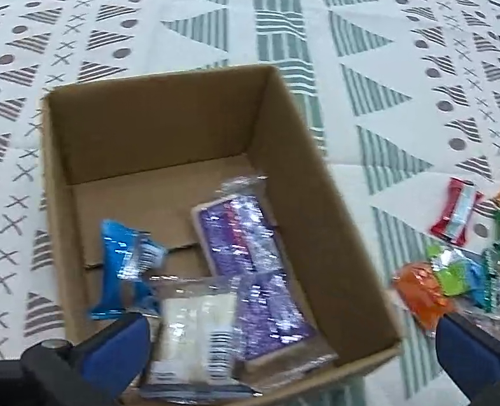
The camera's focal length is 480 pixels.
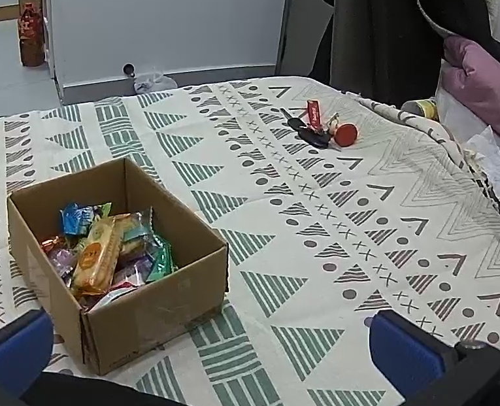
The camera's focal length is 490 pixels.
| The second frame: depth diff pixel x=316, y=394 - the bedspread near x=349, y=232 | -20 centimeters |
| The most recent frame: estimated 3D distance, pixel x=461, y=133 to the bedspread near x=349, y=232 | 38 centimeters |
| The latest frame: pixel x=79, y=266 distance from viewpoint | 47 centimeters |
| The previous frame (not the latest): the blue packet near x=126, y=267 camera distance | 28 centimeters |
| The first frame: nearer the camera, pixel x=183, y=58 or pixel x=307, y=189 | Pixel x=307, y=189 |
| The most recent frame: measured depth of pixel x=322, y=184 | 73 centimeters |
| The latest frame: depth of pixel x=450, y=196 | 70 centimeters |
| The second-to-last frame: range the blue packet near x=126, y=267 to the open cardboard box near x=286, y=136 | 13 centimeters |
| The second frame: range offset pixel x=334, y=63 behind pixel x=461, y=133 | 18 centimeters |
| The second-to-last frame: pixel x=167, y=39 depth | 45 centimeters |
